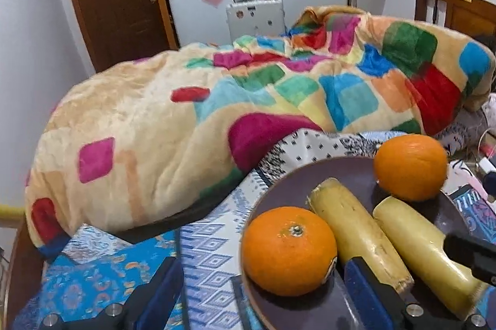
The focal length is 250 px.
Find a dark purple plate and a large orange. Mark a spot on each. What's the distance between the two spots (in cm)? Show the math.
Dark purple plate: at (320, 325), depth ≈ 14.5 cm
Large orange: at (289, 246), depth ≈ 14.3 cm
Gap in the image plane ≈ 6.2 cm
Depth gap = 14.5 - 14.3 = 0.2 cm
Straight-line distance = √(gap in the image plane² + depth gap²) = √(6.2² + 0.2²) = 6.2 cm
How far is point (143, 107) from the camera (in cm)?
44.1
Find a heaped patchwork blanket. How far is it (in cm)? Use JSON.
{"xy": [143, 138], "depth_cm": 38.7}
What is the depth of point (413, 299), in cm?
14.5
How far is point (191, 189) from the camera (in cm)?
36.1
